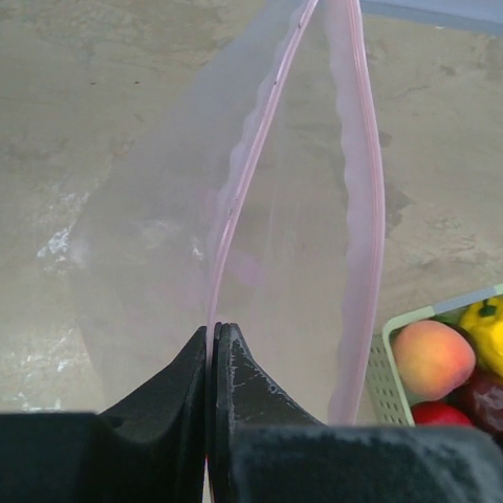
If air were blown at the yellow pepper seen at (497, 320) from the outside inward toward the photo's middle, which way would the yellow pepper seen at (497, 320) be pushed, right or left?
Left.
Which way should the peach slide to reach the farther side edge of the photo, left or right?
Left.
